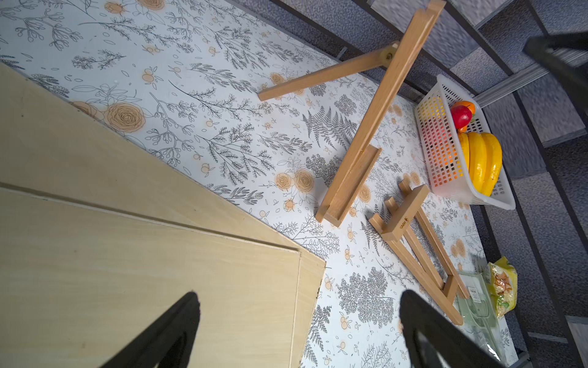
Right now, the pale plywood board at pixel (64,156) is 27.5 cm from the gripper tips.
